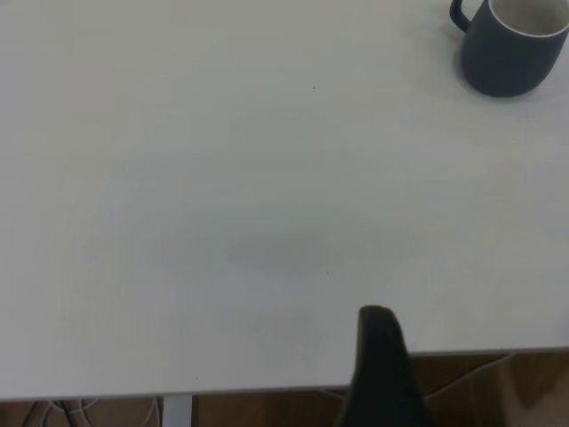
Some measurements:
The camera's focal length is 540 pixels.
In this image, the depth of the spot at pixel (28, 270) is roughly 484 mm.
Measured in 3D, the distance from the spot at pixel (439, 388) to the spot at pixel (164, 296) is 989 mm.
Along the camera's viewing axis, the spot at pixel (42, 116) is 553 mm out.
Between the spot at pixel (28, 270) and the spot at pixel (42, 116), the distance is 165 mm.
